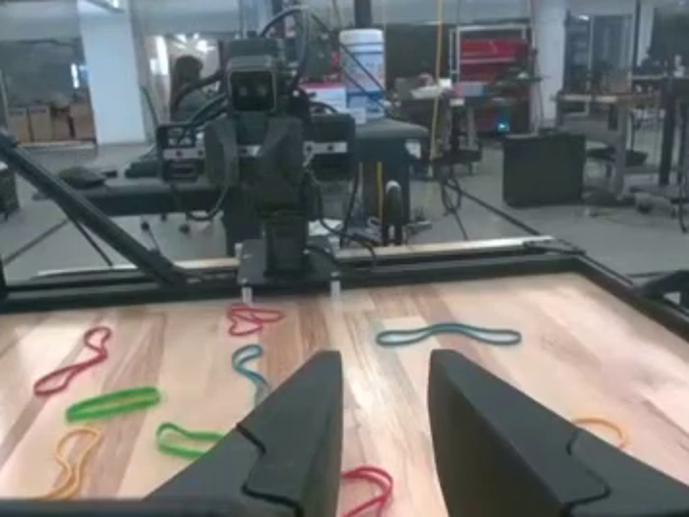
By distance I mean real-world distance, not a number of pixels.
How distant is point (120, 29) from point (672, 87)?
12.970 ft

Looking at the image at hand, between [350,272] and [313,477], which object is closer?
[313,477]

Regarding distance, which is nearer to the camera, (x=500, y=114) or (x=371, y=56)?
(x=371, y=56)

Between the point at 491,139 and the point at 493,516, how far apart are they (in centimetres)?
500.1

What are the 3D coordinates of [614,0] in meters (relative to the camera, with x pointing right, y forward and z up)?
(2.040, 4.789, 1.947)

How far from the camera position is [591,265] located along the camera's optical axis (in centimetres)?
78.0

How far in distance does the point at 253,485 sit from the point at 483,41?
493.6 cm

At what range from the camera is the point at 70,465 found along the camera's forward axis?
43.1cm

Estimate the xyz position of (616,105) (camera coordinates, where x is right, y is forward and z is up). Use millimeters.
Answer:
(1997, 4656, 1127)

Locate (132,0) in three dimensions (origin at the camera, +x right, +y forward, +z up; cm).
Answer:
(-154.4, 451.1, 187.2)

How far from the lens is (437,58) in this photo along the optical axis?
4.606 metres

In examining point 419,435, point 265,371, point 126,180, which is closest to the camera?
point 419,435

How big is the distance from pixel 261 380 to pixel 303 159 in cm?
21.6

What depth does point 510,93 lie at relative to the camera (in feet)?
15.503

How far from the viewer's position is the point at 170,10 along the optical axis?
454.2 centimetres

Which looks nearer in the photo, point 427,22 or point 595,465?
point 595,465

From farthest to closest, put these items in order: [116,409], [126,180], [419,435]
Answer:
[126,180]
[116,409]
[419,435]

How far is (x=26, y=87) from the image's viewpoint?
14.641 ft

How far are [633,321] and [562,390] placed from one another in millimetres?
182

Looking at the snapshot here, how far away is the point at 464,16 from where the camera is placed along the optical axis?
4.705 metres

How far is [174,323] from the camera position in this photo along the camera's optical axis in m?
0.686

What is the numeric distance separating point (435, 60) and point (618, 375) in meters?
4.416

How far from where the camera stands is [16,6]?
170.82 inches
